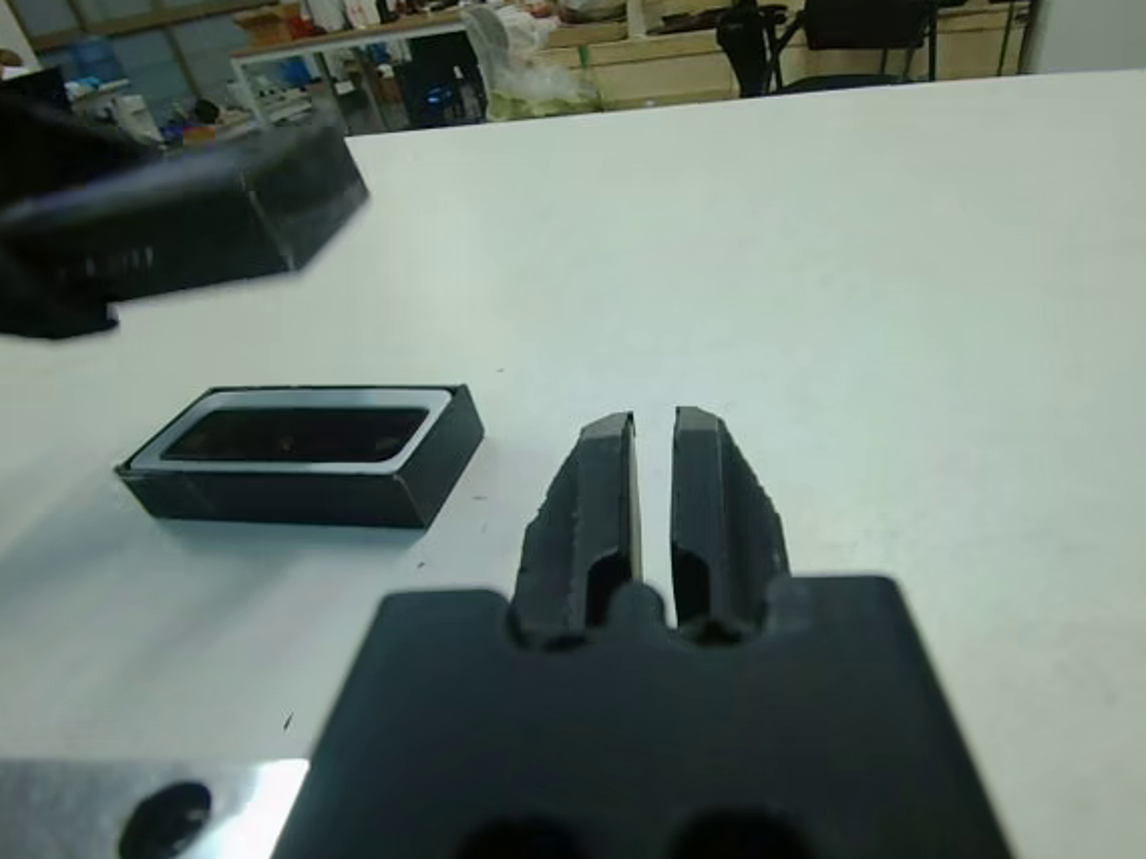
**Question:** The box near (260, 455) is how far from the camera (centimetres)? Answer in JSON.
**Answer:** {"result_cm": 18.3}

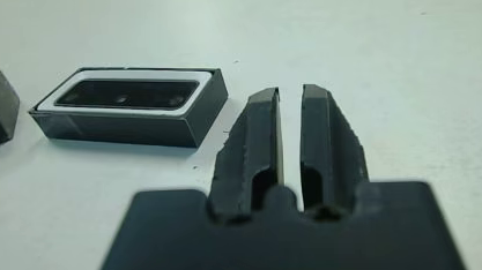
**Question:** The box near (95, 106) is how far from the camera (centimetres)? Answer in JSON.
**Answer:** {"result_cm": 19.0}

